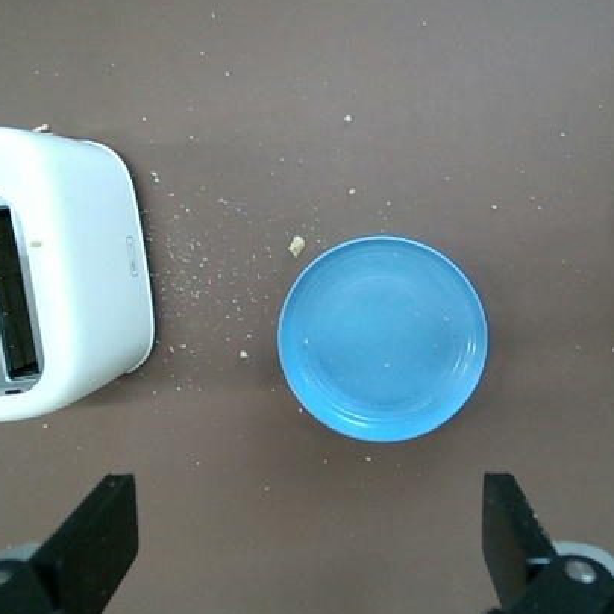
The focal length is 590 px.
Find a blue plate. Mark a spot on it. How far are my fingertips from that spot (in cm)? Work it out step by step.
Where the fingertips would meet: at (312, 486), depth ≈ 16.4 cm
Blue plate: at (382, 341), depth ≈ 57.3 cm
Ahead = object depth − fingertip depth = 57.3 − 16.4 = 40.9 cm
Right of the fingertips ≈ 4.3 cm
Down from the fingertips ≈ 1.3 cm
Distance = √(ahead² + right² + down²) = √(40.9² + 4.3² + 1.3²) = 41.1 cm
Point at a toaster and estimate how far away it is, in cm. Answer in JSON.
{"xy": [38, 205], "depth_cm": 42.1}
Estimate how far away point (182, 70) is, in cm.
56.5
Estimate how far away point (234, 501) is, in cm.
60.3
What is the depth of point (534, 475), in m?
0.581
